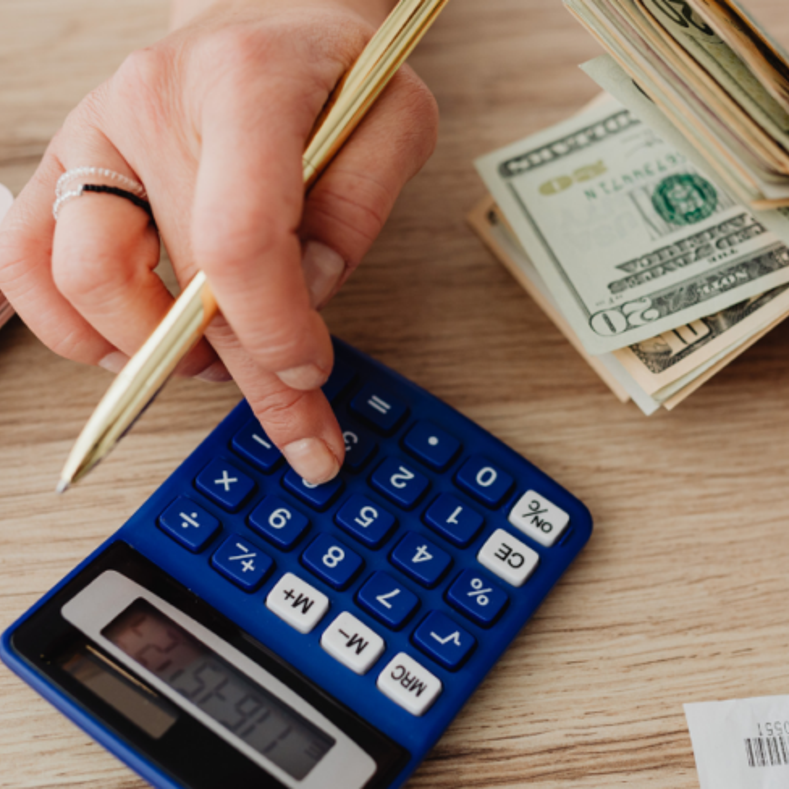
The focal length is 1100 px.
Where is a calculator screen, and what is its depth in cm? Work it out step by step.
Position in the image: (219, 689)
Edges: (118, 616), (317, 762)
Size in the image = √((317 − 118)² + (762 − 616)²) = 247 px
Actual size ≈ 5.8 cm
Depth = focal length × actual size / size in the image = 1100 × 5.8 / 247 = 25.8 cm
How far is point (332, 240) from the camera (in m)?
0.259
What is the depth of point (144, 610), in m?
0.267
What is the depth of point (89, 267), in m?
0.250
